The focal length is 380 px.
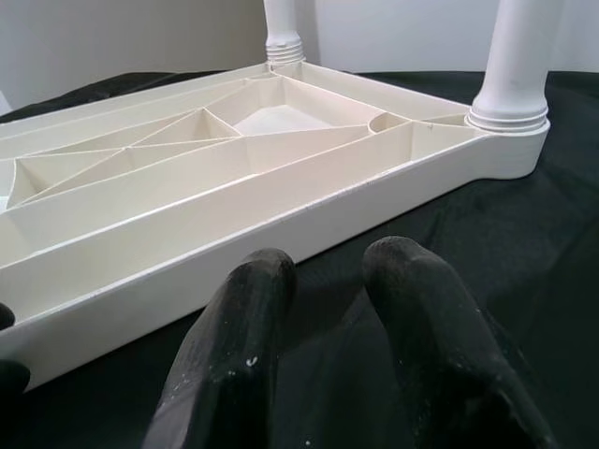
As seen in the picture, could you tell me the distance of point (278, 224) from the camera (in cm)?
16.9

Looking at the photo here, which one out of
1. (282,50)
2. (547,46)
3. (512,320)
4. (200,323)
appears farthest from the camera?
(282,50)

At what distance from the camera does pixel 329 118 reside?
0.354m

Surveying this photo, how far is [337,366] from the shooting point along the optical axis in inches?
5.51

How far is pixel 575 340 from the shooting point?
0.143 metres

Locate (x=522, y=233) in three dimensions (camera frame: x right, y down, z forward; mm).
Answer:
(116, 7, 198)

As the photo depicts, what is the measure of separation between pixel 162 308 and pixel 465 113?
0.229 m

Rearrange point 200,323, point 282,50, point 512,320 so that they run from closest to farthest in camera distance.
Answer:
point 200,323
point 512,320
point 282,50

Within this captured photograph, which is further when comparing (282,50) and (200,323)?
(282,50)

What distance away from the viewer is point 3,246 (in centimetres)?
20.2

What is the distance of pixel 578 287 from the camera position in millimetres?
164

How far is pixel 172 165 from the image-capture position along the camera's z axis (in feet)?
0.770

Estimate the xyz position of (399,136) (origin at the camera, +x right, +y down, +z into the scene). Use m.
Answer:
(0.066, -0.056, 0.251)

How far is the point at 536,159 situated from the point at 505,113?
0.042m

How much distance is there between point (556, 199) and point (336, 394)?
18.4cm

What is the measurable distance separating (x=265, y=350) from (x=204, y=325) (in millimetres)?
12

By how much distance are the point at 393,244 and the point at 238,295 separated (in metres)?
0.040

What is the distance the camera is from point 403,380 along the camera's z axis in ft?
0.237

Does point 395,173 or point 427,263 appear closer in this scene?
point 427,263

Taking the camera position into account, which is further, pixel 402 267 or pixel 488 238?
pixel 488 238

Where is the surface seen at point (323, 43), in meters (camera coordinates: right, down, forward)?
(0.037, -0.278, 0.594)

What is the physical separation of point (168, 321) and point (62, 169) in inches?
6.93

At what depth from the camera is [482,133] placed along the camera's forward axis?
230mm
